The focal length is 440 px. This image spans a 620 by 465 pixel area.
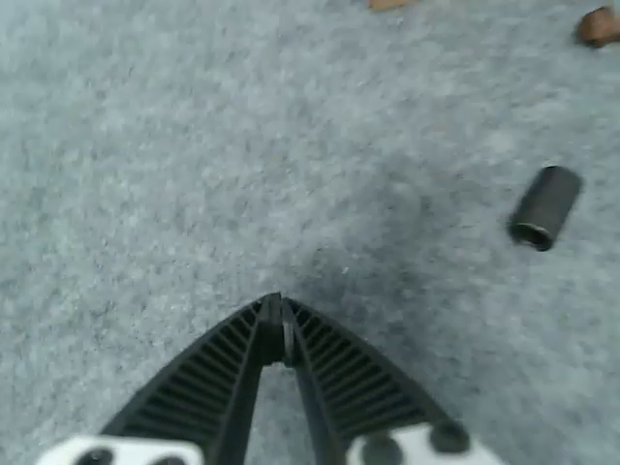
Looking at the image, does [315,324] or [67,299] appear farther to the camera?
[67,299]

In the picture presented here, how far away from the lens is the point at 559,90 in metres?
0.221

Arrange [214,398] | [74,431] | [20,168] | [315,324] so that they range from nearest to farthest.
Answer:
[214,398] → [315,324] → [74,431] → [20,168]

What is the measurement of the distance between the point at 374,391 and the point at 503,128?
17.0cm

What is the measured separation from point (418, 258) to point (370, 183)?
1.62 inches

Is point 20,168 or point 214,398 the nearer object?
point 214,398

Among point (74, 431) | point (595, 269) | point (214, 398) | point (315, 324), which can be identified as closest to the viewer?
point (214, 398)

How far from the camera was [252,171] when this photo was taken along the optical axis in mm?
206

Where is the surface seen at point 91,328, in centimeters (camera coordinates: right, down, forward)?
(-8.8, 3.9, 17.9)

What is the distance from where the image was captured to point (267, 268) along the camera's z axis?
0.614 feet

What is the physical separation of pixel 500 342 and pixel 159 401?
13.6 cm

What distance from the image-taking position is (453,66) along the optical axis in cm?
22.9

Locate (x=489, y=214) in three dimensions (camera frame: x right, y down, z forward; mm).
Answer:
(80, -8, 195)

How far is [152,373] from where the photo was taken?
0.171 metres

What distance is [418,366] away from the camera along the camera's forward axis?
0.169 m

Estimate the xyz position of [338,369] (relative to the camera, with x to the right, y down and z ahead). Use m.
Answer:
(0.007, 0.030, 0.097)

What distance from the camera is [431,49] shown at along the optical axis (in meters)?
0.235

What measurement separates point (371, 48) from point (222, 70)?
0.265ft

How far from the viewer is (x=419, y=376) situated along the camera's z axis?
168mm

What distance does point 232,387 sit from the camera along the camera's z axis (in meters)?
0.095

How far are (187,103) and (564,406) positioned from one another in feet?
0.700

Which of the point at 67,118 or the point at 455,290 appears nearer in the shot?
the point at 455,290

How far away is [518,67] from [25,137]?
0.253 metres
